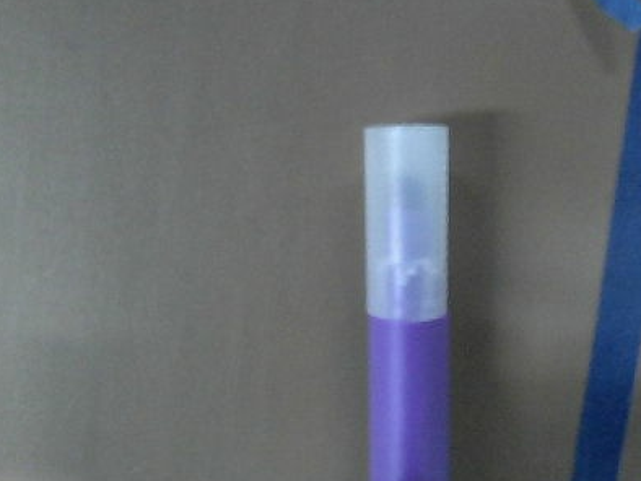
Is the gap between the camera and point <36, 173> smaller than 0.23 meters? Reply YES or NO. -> YES
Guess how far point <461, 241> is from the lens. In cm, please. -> That's 15.4 centimeters.
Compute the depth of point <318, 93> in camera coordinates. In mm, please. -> 153 millimeters from the camera.
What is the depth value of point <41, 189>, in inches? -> 6.3 inches from the camera.
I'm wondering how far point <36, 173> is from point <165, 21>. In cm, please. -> Around 4.1 centimeters, point to point.
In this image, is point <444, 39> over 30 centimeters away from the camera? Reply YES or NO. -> NO
